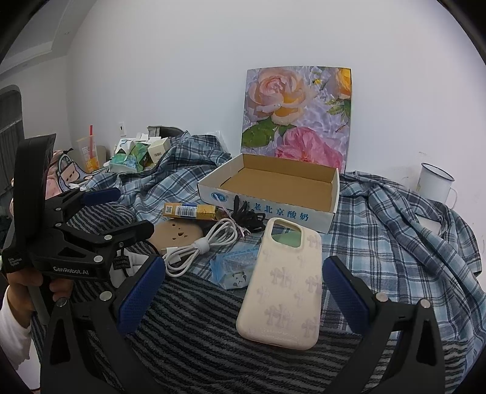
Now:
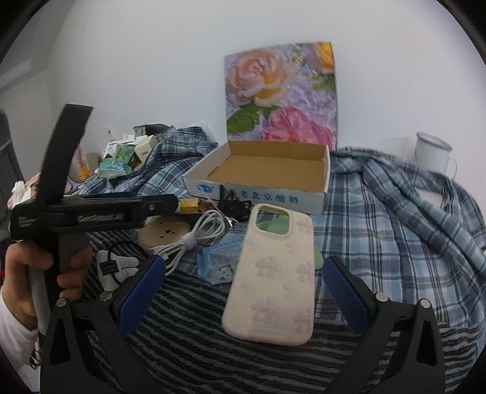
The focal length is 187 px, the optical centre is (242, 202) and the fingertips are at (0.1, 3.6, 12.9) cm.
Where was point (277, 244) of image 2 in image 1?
[290, 256]
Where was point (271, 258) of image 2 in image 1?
[283, 268]
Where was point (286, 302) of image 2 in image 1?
[296, 309]
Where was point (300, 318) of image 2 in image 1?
[308, 325]
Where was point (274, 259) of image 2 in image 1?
[286, 270]
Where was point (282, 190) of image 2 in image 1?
[294, 206]
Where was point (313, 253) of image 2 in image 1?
[321, 267]
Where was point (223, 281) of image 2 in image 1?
[235, 287]
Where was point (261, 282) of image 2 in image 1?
[274, 290]
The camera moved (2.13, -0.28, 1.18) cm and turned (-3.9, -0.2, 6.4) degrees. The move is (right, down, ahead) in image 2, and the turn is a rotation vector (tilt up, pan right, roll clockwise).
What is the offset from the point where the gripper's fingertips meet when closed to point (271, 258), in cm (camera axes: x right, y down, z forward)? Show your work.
Same point in image 1: (283, 268)
Lens distortion: too large to triangulate
Depth ≈ 16.2 cm
Right of the camera ≈ 2.6 cm
Down from the camera ≈ 5.0 cm
Offset = (right, down, depth) − fingertips = (2.6, 5.0, 16.2) − (0.1, 3.6, 12.9) = (2.5, 1.4, 3.3) cm
If I closed now, would that point be between the fingertips? no
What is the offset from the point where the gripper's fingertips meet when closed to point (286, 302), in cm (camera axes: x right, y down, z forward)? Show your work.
Same point in image 1: (296, 309)
Lens distortion: too large to triangulate
Depth ≈ 13.1 cm
Right of the camera ≈ 3.5 cm
Down from the camera ≈ 8.0 cm
Offset = (right, down, depth) − fingertips = (3.5, 8.0, 13.1) − (0.1, 3.6, 12.9) = (3.4, 4.4, 0.2) cm
If I closed now, would that point be between the fingertips? no
